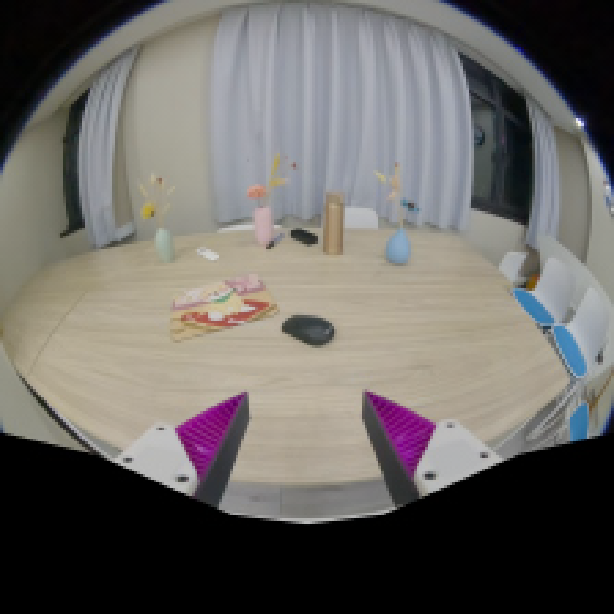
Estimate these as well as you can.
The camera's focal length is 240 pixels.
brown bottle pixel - (335, 223)
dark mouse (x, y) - (308, 330)
